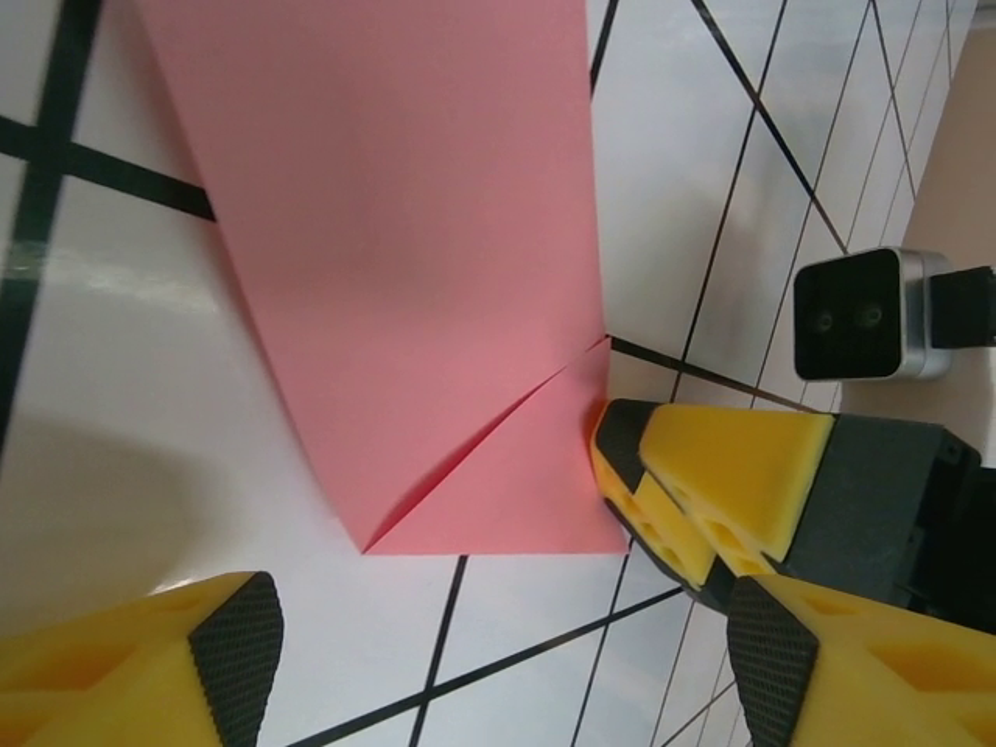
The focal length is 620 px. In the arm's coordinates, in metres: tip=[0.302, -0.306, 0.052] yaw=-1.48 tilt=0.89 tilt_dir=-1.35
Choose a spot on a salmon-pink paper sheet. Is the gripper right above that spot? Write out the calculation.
Salmon-pink paper sheet: at (392, 148)
Going straight down, the gripper lands at: (337, 506)
Error right in the image ≈ 0.019 m
Error up in the image ≈ 0.065 m
Image right, in the arm's axes = (cos(yaw), sin(yaw)) = (cos(-1.48), sin(-1.48)) = (0.091, -0.996)
Image up, in the arm's axes = (-sin(yaw), cos(yaw)) = (0.996, 0.091)
Move = error right × image right + error up × image up = 0.019 × (0.091, -0.996) + 0.065 × (0.996, 0.091) = (0.066, -0.013) m
Target = tip + move = (0.302, -0.306) + (0.066, -0.013) = (0.368, -0.319) m
Distance to move = √(0.066² + (-0.013)²) = 0.067 m
Lined up (within 0.02 m)? 0.067 ≥ 0.02, so no
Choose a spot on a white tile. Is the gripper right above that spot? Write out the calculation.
White tile: at (662, 164)
Going straight down, the gripper lands at: (337, 506)
Error right in the image ≈ 0.120 m
Error up in the image ≈ 0.060 m
Image right, in the arm's axes = (cos(yaw), sin(yaw)) = (cos(-1.48), sin(-1.48)) = (0.091, -0.996)
Image up, in the arm's axes = (-sin(yaw), cos(yaw)) = (0.996, 0.091)
Move = error right × image right + error up × image up = 0.120 × (0.091, -0.996) + 0.060 × (0.996, 0.091) = (0.071, -0.114) m
Target = tip + move = (0.302, -0.306) + (0.071, -0.114) = (0.373, -0.420) m
Distance to move = √(0.071² + (-0.114)²) = 0.134 m
Lined up (within 0.02 m)? 0.134 ≥ 0.02, so no
